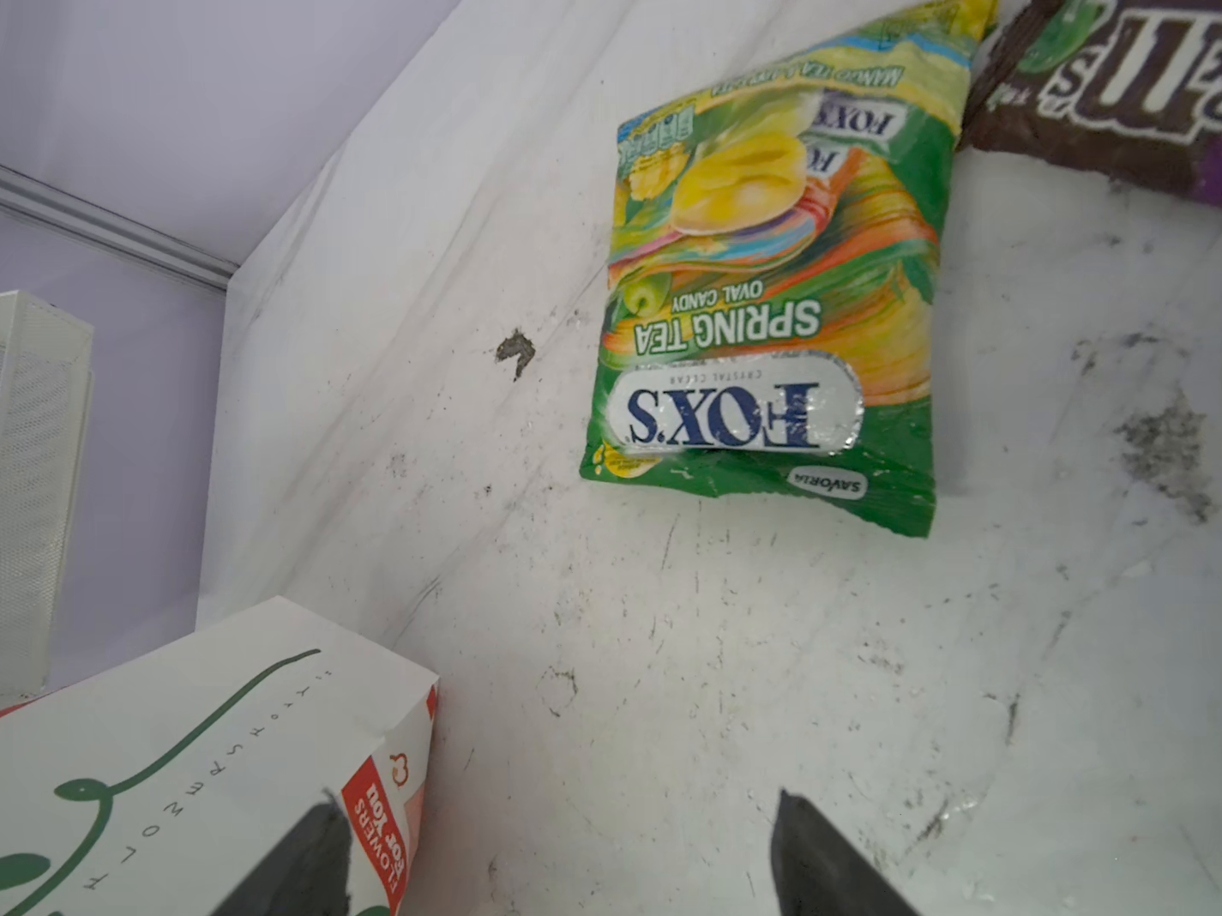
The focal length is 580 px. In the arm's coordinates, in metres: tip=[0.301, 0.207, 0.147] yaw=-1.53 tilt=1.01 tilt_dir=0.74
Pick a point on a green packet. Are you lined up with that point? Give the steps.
Green packet: at (781, 190)
Spot straight below the gripper: (838, 737)
Offset right in the picture ~ 0.016 m (measured in the arm's xy plane; from this camera angle, the point appears left of the landing spot)
Offset up in the picture ~ 0.160 m
Picture right, in the arm's axes = (cos(yaw), sin(yaw)) = (cos(-1.53), sin(-1.53)) = (0.041, -0.999)
Picture up, in the arm's axes = (-sin(yaw), cos(yaw)) = (0.999, 0.041)
Move = offset right * picture right + offset up * picture up = 0.016 * (0.041, -0.999) + 0.160 * (0.999, 0.041) = (0.160, -0.009) m
Goal = tip + move = (0.301, 0.207) + (0.160, -0.009) = (0.461, 0.198) m
Length of the move = sqrt(0.160**2 + (-0.009)**2) = 0.160 m
Lined up (within 0.02 m)? 0.160 >= 0.02, so no
